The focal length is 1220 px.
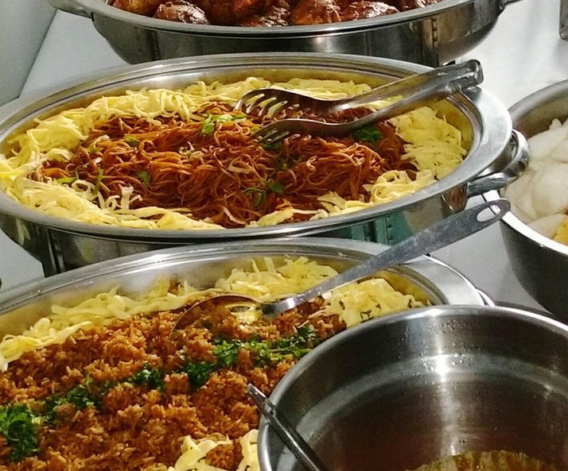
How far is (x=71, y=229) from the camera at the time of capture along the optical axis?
52.1 inches

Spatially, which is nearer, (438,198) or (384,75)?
(438,198)

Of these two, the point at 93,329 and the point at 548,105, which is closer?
the point at 93,329

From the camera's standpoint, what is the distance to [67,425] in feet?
3.84

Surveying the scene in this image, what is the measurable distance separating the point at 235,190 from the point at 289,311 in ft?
0.83

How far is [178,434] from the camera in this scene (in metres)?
1.13

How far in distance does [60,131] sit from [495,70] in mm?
746

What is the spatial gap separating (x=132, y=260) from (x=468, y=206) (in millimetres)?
445

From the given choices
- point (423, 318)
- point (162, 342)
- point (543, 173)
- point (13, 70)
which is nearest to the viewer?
point (423, 318)

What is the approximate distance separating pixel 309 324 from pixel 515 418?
32cm

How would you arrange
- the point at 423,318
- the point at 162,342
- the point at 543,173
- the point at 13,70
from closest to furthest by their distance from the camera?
the point at 423,318
the point at 162,342
the point at 543,173
the point at 13,70

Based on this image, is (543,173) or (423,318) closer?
(423,318)

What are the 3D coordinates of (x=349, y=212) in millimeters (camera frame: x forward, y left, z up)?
(1333, -72, 25)

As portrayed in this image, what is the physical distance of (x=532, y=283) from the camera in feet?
4.59

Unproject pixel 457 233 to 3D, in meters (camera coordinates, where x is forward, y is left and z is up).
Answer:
(1.17, -0.17, 0.00)

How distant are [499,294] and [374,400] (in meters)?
0.57

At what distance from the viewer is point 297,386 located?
940 mm

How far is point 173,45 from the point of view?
177 cm

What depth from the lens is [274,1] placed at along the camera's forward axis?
187 centimetres

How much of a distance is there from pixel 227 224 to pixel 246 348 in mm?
231

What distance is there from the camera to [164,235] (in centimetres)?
131

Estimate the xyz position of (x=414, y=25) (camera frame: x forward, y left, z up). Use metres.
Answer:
(1.68, -0.18, 0.29)

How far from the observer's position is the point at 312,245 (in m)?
1.28
